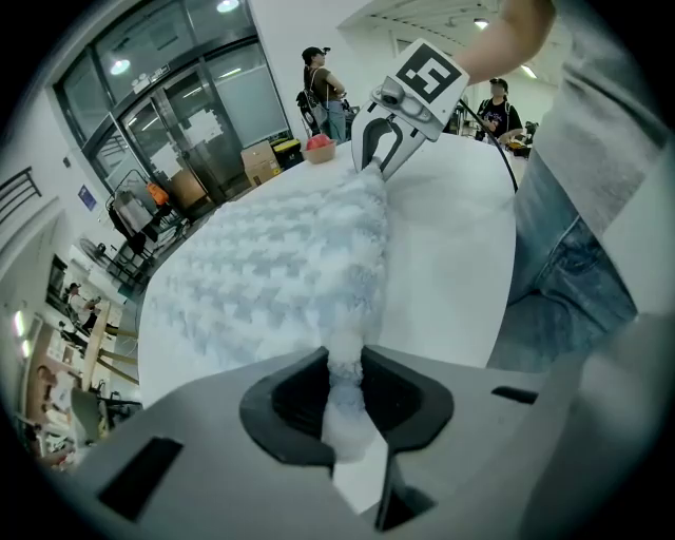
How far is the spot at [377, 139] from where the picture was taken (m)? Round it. 0.21 m
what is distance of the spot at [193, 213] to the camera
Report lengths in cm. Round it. 248 cm
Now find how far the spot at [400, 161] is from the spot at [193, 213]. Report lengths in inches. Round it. 154 in
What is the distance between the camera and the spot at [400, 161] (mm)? 192 mm
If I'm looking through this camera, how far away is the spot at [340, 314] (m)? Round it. 0.11 m
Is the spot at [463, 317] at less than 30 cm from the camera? yes
